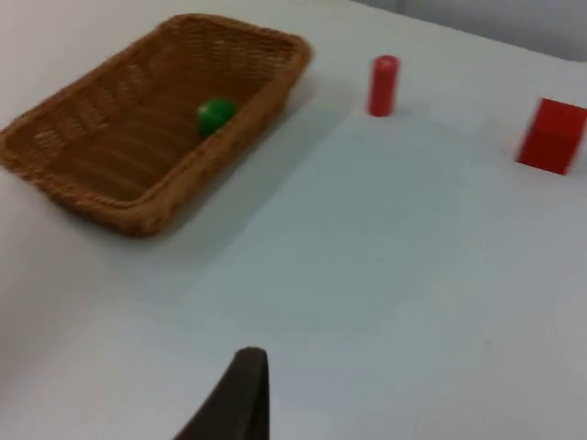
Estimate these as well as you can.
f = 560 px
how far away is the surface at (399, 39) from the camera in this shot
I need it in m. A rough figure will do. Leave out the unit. 0.73
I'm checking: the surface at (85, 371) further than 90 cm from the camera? no
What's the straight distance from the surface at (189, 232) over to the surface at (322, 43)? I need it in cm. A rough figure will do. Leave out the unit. 35
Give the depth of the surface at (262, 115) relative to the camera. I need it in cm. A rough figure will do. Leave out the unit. 57
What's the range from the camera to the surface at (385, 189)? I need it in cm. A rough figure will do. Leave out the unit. 54
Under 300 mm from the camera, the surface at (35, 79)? no
